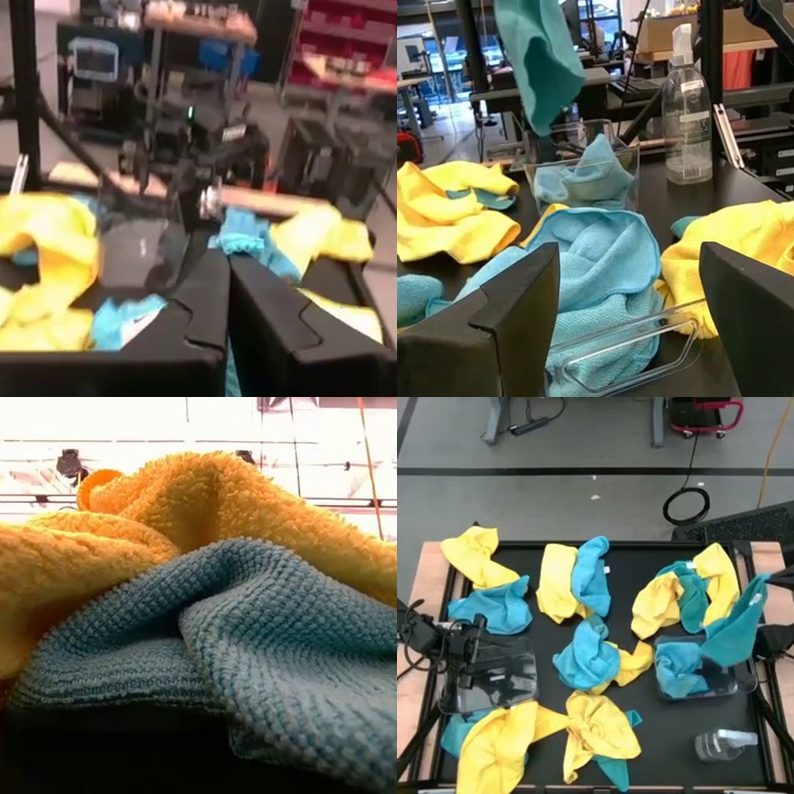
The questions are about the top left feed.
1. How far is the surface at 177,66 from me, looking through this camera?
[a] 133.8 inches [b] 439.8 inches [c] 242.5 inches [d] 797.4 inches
[a]
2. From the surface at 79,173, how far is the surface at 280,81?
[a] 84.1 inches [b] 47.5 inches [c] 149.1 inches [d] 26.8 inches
[c]
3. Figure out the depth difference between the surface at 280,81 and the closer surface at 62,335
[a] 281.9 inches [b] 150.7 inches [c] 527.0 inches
[b]
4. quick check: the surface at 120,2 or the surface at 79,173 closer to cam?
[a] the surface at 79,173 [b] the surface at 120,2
[a]
